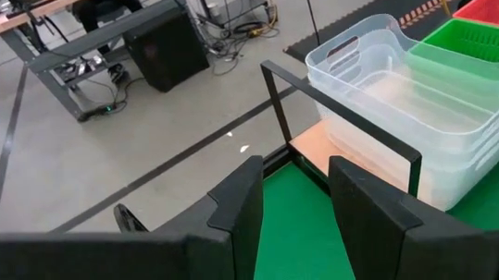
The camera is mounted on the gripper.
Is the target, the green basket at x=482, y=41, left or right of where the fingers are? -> right
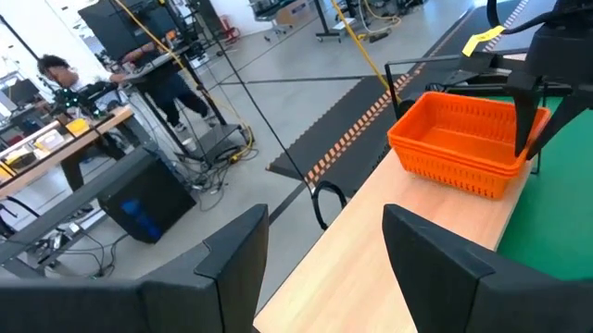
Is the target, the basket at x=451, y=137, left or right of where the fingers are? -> right
